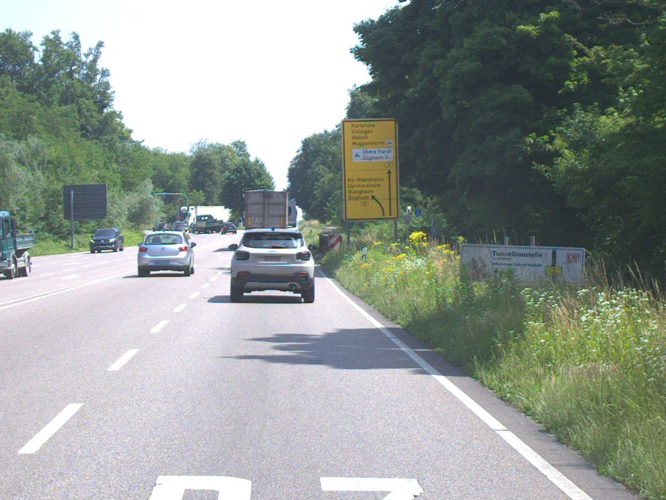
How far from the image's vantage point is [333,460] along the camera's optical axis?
1031cm

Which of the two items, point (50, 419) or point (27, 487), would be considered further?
point (50, 419)

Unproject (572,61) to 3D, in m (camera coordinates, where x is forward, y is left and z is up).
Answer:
(50.40, -7.69, 6.02)

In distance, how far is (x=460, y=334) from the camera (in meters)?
19.5

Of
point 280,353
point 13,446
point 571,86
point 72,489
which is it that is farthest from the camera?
point 571,86

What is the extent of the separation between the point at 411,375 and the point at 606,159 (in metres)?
25.5

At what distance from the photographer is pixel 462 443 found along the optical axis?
11184 millimetres

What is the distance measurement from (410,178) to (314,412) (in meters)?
46.1

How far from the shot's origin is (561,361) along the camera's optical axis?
14660 mm

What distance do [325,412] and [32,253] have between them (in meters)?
46.4

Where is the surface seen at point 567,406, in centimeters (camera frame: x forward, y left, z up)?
(1195, -178, -118)

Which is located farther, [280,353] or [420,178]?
[420,178]

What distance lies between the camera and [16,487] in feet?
29.8

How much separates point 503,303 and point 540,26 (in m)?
31.7

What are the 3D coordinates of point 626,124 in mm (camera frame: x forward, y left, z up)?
(43976, -8225, 3491)

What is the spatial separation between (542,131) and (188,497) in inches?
1691

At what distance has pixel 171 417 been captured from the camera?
12.5 m

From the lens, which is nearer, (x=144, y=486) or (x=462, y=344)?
(x=144, y=486)

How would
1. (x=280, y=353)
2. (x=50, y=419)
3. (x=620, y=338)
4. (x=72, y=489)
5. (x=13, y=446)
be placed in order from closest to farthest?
(x=72, y=489), (x=13, y=446), (x=50, y=419), (x=620, y=338), (x=280, y=353)

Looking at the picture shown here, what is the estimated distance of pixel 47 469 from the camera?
9.66m

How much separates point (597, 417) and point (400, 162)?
156ft

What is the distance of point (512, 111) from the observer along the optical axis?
165ft

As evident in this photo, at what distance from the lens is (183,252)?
1891 inches
